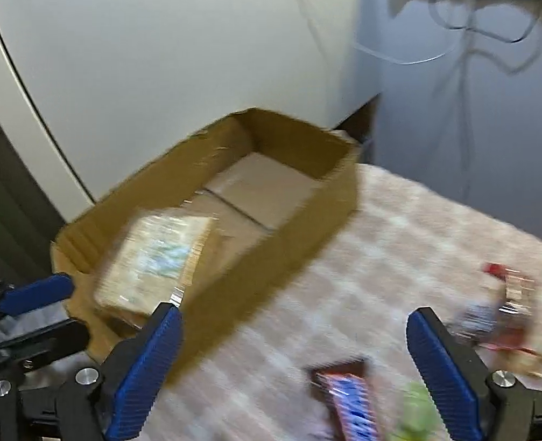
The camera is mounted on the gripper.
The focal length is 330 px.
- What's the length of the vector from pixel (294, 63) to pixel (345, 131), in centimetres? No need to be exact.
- 31 cm or so.
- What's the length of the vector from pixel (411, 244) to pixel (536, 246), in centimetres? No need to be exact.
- 12 cm or so.
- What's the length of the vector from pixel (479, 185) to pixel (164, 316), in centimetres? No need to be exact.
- 75 cm or so.
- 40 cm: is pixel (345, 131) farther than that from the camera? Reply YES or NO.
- YES
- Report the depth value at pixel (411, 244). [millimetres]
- About 259 mm.
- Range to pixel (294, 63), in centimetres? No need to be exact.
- Approximately 49 cm.
